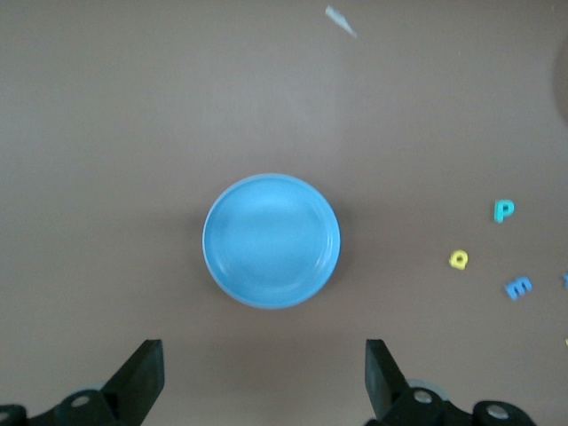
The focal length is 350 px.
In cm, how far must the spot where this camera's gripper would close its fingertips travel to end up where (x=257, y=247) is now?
35.0

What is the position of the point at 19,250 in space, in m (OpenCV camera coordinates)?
(-0.399, 0.050, 0.508)

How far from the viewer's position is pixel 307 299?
0.539 meters

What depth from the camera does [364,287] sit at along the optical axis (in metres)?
0.538

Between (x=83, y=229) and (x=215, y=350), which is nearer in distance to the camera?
(x=83, y=229)

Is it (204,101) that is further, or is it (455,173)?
(455,173)

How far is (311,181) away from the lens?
19.87 inches

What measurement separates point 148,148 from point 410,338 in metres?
0.501

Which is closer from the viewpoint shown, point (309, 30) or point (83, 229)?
point (309, 30)

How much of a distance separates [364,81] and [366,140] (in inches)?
3.23

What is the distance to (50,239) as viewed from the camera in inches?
19.93

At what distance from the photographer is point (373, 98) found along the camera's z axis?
48.6 cm

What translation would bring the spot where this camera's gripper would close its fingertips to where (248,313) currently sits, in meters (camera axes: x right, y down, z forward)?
(-0.049, 0.090, 0.375)

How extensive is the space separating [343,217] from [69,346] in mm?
474

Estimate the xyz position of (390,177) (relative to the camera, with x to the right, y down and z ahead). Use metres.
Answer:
(0.154, -0.058, 0.508)

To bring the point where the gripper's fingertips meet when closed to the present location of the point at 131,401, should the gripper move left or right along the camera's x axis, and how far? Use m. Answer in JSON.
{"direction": "left", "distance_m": 0.044}

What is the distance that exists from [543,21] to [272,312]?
571 millimetres

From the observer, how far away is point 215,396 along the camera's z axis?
565 mm

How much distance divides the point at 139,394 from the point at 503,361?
63.8 cm

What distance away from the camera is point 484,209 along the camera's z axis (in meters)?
0.522

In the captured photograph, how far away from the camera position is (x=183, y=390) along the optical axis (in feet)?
1.839

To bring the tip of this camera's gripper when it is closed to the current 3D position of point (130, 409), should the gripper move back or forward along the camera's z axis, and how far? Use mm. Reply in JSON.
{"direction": "back", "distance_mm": 45}

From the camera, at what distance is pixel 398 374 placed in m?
0.119

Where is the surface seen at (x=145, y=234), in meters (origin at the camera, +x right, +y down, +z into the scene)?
(-0.211, 0.027, 0.510)

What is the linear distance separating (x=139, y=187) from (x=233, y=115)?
0.171 m
